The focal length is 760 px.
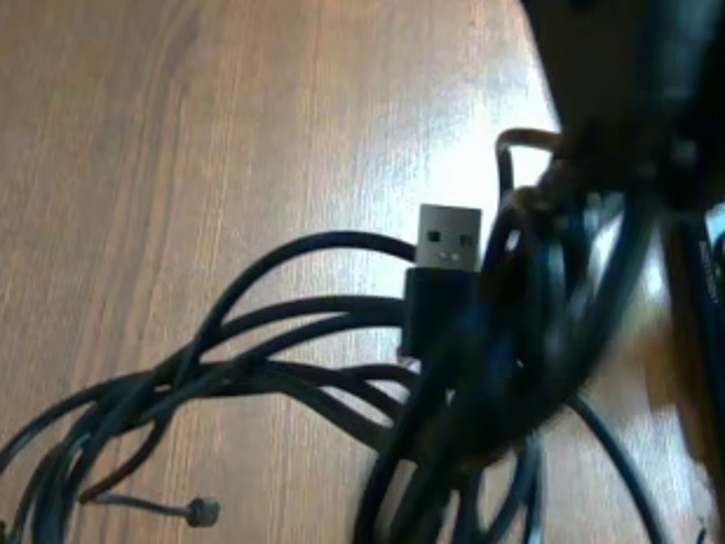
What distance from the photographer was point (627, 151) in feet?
0.20

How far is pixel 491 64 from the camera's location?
52.0cm

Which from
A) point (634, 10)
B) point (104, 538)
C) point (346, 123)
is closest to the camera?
point (634, 10)

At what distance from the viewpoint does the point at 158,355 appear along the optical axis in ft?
1.22

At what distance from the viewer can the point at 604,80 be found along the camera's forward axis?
6.1cm

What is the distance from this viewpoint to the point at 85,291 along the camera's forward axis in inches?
14.85

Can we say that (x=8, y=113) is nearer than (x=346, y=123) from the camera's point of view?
Yes

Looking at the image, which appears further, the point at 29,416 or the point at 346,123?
the point at 346,123

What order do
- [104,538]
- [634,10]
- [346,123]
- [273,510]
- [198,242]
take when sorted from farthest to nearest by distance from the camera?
[346,123] > [198,242] > [273,510] > [104,538] > [634,10]

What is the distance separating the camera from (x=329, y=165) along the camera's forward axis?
0.45 m

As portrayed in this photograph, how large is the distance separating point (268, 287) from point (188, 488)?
11.2 centimetres

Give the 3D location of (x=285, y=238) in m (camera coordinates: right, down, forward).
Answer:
(-0.042, -0.018, 0.420)

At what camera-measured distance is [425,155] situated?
1.542ft

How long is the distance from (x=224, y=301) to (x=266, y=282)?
32 mm

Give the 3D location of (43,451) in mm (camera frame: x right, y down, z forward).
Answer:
(-143, 81, 339)

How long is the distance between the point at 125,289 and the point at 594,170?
1.142 feet

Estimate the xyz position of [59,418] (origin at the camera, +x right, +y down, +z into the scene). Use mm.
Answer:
(-138, 67, 345)

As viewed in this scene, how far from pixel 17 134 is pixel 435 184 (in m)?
0.23

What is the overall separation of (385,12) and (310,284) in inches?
8.32

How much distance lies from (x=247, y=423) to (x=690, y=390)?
0.26 metres

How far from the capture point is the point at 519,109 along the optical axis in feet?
1.67

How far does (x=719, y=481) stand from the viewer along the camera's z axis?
1.379 feet

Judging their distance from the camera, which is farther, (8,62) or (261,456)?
(8,62)
